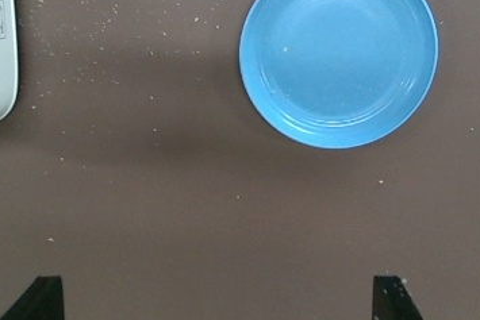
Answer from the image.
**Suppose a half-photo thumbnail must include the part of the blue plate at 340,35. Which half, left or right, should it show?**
right

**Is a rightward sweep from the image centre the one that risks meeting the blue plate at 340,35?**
yes

